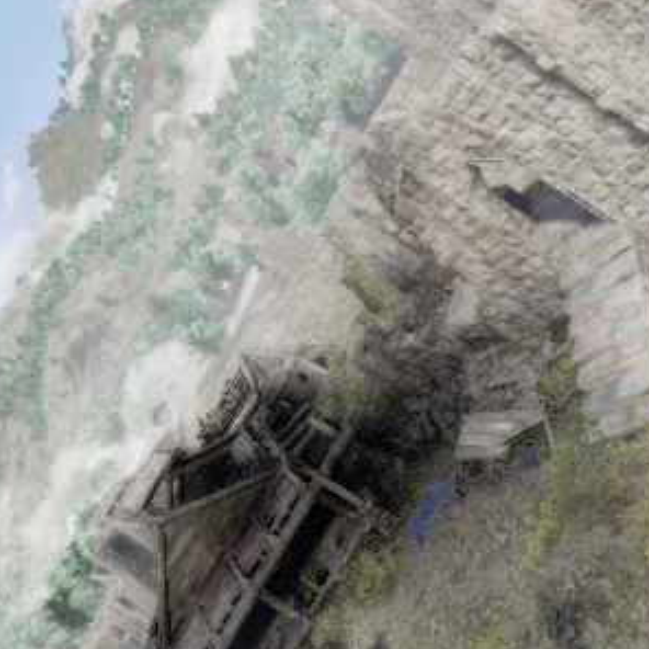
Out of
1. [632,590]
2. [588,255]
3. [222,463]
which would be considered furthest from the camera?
[222,463]

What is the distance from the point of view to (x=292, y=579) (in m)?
29.2

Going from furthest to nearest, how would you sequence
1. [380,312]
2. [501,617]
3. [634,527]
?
[380,312] > [501,617] > [634,527]

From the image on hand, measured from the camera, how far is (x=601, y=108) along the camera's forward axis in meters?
17.0

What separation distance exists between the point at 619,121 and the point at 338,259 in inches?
2394

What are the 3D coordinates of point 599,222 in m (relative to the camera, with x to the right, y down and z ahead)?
(7.52, -2.87, 20.09)

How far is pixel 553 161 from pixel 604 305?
3.98m

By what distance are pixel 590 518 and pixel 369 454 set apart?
12079mm

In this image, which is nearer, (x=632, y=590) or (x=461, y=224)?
(x=632, y=590)

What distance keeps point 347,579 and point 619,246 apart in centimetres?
1384

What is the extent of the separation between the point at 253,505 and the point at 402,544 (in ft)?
25.0

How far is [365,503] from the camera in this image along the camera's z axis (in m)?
25.3

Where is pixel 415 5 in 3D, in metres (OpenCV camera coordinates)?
(4.76, -17.10, 37.26)

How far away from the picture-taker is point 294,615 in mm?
26678

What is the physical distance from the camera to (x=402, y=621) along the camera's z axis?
69.1ft

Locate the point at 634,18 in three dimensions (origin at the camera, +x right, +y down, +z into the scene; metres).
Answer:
(6.53, -6.53, 15.28)

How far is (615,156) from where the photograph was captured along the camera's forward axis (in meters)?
17.9

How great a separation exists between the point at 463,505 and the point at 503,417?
291cm

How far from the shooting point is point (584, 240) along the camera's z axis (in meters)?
20.3

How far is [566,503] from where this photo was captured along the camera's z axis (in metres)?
17.6

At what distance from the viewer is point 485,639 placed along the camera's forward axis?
17045mm

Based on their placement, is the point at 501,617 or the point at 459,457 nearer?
the point at 501,617
